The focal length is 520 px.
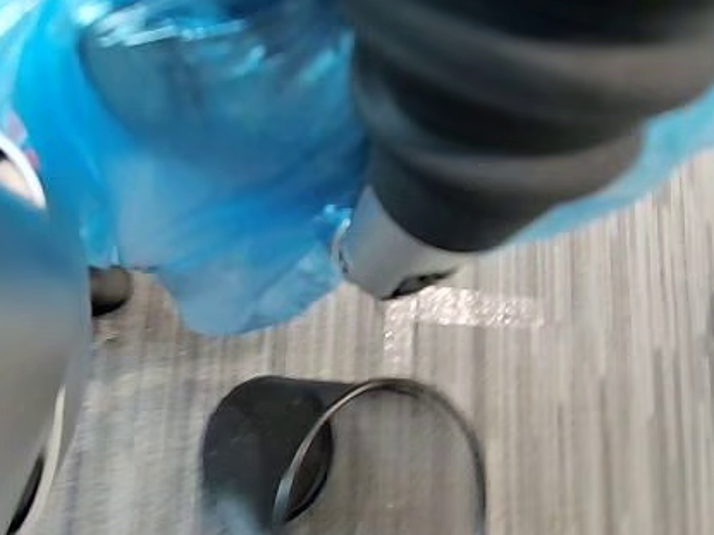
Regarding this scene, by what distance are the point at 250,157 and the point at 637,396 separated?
1248mm

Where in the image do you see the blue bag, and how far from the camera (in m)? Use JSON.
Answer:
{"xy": [200, 159], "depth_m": 0.082}

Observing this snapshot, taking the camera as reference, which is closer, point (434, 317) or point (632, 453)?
point (434, 317)

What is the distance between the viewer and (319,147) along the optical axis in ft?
0.359

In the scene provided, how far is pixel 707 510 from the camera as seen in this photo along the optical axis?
4.289 feet

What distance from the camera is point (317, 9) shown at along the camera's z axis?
9.5 centimetres

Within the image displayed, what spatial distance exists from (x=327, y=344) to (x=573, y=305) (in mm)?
569

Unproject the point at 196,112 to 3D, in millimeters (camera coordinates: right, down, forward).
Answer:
(-25, -25, 79)

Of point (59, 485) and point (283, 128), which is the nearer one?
point (283, 128)

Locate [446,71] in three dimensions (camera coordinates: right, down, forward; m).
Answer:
(0.011, -0.025, 0.065)

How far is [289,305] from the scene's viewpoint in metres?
0.141

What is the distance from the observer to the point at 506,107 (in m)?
0.064

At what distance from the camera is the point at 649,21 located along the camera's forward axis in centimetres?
5.8

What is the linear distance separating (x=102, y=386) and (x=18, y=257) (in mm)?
514

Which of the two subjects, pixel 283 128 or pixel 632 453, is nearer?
pixel 283 128

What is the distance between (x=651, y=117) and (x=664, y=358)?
1363mm

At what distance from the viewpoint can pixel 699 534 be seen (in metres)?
1.275

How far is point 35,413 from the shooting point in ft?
0.346
